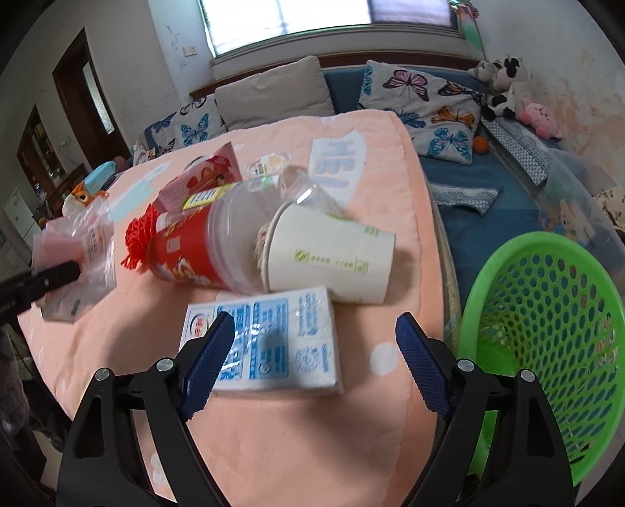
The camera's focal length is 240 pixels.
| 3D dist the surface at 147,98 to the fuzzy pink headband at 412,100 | not in frame |
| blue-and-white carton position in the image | 269,343 |
